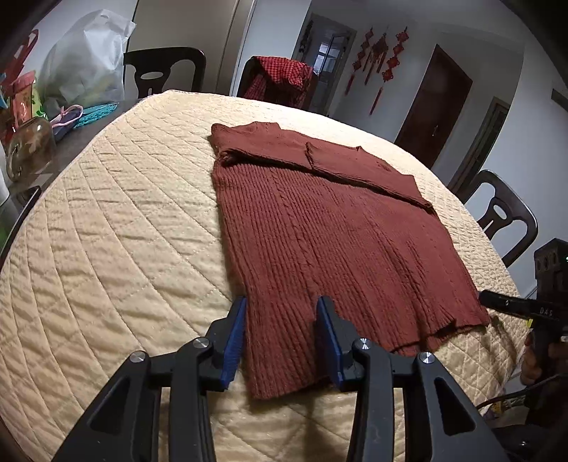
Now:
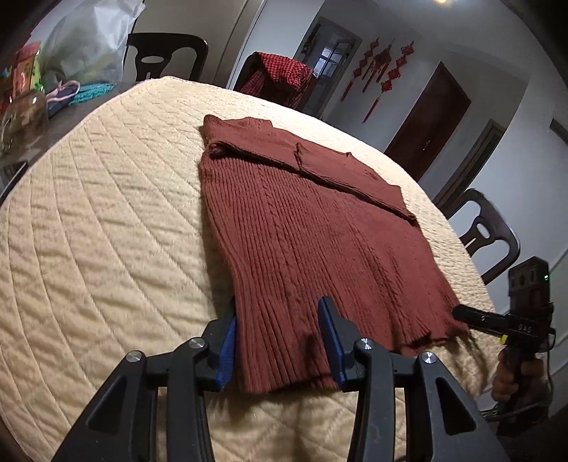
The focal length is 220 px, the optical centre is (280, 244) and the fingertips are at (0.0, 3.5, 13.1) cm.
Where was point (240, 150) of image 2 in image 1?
[250, 155]
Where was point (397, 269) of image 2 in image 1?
[418, 259]
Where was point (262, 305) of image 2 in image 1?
[285, 307]
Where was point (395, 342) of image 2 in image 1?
[420, 332]
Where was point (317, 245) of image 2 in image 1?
[337, 242]
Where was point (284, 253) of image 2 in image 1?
[304, 253]
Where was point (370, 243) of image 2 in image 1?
[388, 235]
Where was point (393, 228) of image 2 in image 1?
[410, 218]
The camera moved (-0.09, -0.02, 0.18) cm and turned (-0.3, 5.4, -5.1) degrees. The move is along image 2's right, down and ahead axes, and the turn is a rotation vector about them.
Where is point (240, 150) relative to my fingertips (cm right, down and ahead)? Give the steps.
Match in image 1: (250, 155)
Lens distortion: small
Without the rotation = (250, 155) rotated by (0.3, -5.4, 5.1) degrees = (237, 149)
Parallax in x = 237 − 240 = -3 px, too small to triangulate
Depth by eye ≈ 23.1 cm
Right of the camera ≈ -4.6 cm
Down from the camera ≈ -10.8 cm
Offset = (right, down, depth) − fingertips = (-4.6, -10.8, 23.1) − (0.0, 3.5, 13.1) = (-4.6, -14.3, 10.0) cm
Between the fingers? no
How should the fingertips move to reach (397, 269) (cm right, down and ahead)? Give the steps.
Match in image 1: (418, 259)
Lens distortion: too large to triangulate
Depth by eye ≈ 20.7 cm
Right of the camera ≈ 12.3 cm
Down from the camera ≈ 2.6 cm
Offset = (right, down, depth) − fingertips = (12.3, 2.6, 20.7) − (0.0, 3.5, 13.1) = (12.3, -0.9, 7.6) cm
Between the fingers? no
